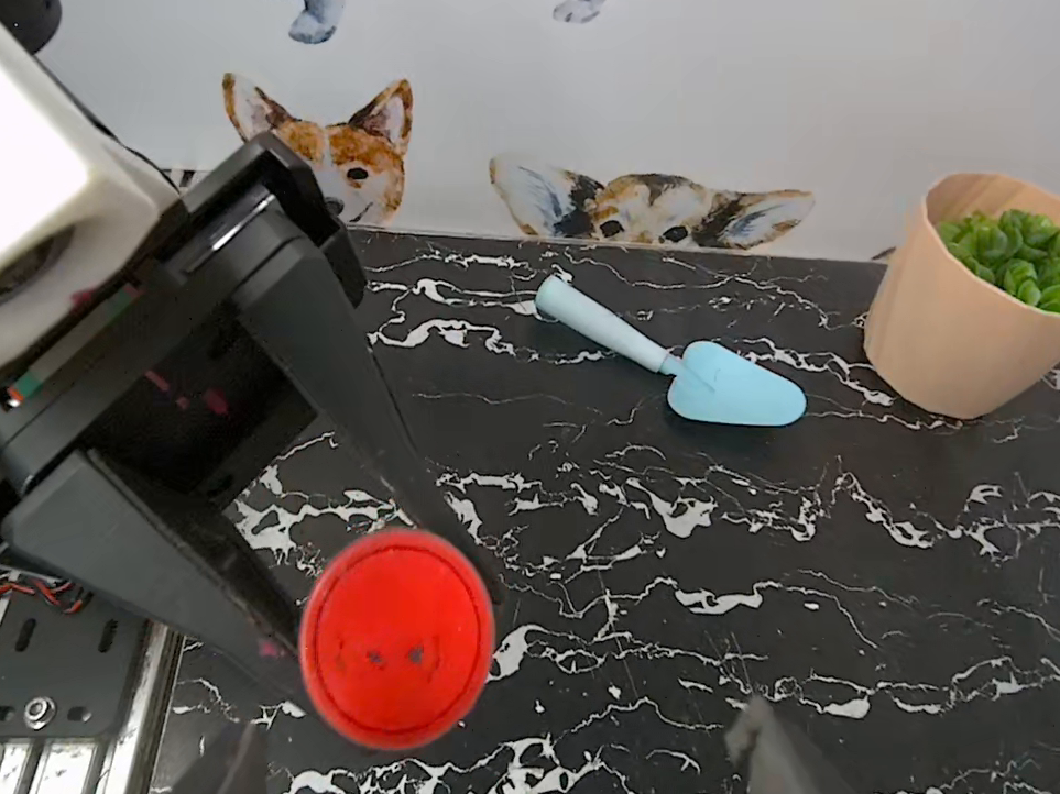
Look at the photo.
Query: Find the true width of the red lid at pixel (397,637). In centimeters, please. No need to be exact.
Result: Roughly 3 cm.
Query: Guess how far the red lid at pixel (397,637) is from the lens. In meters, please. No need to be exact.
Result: Roughly 0.12 m.
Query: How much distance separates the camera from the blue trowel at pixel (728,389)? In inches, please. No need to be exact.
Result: Roughly 20 in.
